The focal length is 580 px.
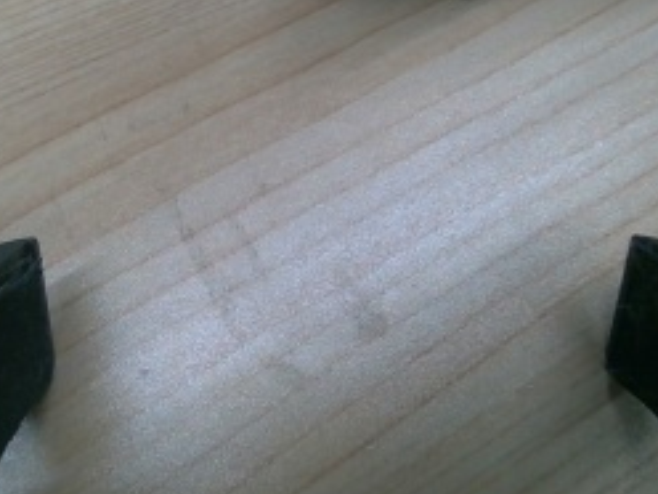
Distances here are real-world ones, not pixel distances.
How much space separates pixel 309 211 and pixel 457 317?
33mm

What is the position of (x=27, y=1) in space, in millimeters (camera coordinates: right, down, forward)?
(-66, -53, 117)

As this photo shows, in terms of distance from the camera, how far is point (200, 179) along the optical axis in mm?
108

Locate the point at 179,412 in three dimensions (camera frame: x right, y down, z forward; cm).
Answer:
(-2.5, 2.8, 9.5)

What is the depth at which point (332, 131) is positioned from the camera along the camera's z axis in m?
0.113

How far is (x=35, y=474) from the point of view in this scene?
90 millimetres

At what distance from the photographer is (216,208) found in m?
0.107

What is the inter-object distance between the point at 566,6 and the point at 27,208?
0.119 metres

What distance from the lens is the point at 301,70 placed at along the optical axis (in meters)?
0.117

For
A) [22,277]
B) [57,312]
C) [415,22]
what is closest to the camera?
[22,277]

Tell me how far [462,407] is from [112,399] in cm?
5.9

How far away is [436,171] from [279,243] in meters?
0.033

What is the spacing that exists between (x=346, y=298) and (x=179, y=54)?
0.061 m

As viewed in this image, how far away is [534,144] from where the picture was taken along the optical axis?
0.116 meters

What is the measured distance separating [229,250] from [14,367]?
0.138 ft

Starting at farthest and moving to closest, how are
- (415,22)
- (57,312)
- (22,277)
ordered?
(415,22), (57,312), (22,277)

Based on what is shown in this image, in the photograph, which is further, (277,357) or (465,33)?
(465,33)

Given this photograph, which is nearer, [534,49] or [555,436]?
[555,436]

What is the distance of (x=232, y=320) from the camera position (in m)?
0.101

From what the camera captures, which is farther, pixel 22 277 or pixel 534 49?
pixel 534 49

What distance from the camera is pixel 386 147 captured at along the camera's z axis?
113 mm

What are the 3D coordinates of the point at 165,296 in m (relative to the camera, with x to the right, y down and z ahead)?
(-0.029, 0.009, 0.101)

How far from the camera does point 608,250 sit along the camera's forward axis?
0.364 feet
